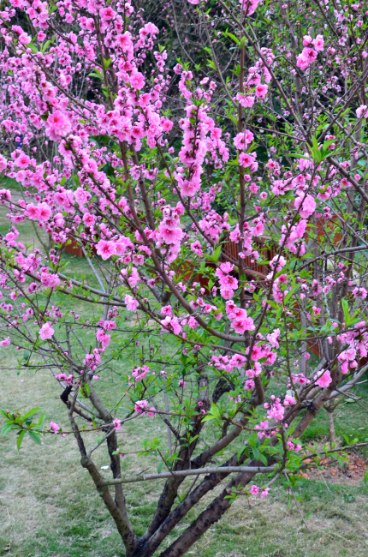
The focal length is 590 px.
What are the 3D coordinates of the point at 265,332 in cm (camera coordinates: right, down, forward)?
(35, 23, 255)

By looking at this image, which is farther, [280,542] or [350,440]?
[280,542]

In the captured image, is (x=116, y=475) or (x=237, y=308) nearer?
(x=237, y=308)

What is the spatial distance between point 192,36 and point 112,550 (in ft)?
32.4

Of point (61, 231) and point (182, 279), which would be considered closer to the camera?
point (61, 231)

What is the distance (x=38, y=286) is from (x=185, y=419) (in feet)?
3.18

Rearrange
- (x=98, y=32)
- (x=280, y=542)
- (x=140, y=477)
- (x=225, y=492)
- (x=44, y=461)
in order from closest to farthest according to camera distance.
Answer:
(x=98, y=32)
(x=140, y=477)
(x=225, y=492)
(x=280, y=542)
(x=44, y=461)

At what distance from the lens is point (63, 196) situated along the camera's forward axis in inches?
83.5

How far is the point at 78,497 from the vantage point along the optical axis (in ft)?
14.9

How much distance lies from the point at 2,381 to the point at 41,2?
4699 mm

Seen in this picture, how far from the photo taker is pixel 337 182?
3.29 metres

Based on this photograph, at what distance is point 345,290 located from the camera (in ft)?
12.2

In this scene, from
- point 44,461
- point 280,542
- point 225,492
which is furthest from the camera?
point 44,461

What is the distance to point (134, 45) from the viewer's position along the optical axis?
2700 millimetres

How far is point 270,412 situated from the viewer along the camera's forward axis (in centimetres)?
247

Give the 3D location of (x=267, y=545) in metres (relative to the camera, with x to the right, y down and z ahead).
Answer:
(0.54, 1.72, 3.94)

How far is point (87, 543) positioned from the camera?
4.07 meters

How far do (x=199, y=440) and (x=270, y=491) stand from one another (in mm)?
618

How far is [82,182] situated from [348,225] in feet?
5.06

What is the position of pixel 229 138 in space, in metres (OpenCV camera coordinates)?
(0.44, -1.33, 5.56)

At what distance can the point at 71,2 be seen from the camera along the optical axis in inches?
102

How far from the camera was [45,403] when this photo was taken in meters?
5.72

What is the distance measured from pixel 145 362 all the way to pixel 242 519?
5.79 feet
